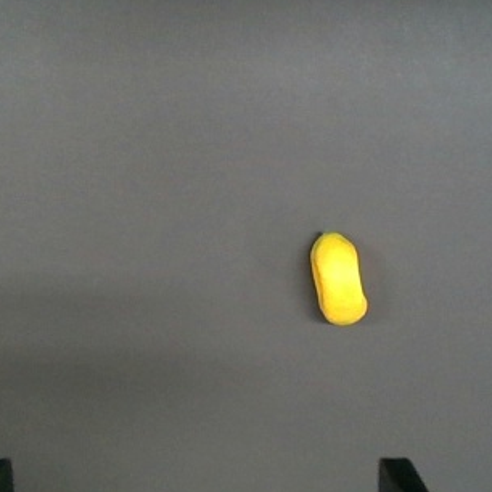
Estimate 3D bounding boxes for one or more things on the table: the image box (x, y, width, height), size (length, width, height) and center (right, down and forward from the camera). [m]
- yellow object: [310, 232, 58, 94]; [0.080, 0.041, 0.053]; [0.082, 0.028, 0.569] m

